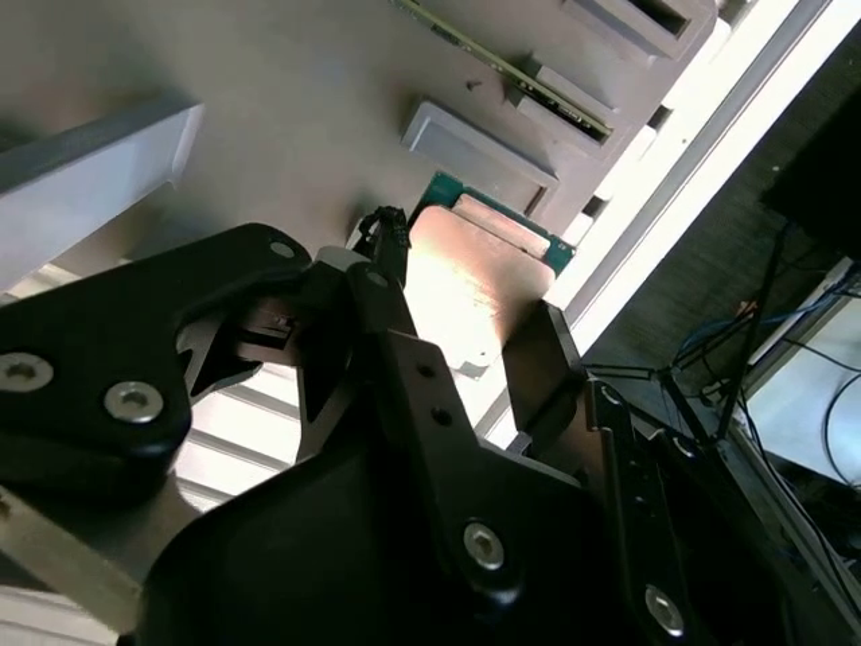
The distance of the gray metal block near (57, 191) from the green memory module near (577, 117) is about 0.147 m.
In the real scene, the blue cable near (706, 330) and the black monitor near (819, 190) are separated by 0.363 m, point to point.
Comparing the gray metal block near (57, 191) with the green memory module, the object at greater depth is the green memory module.
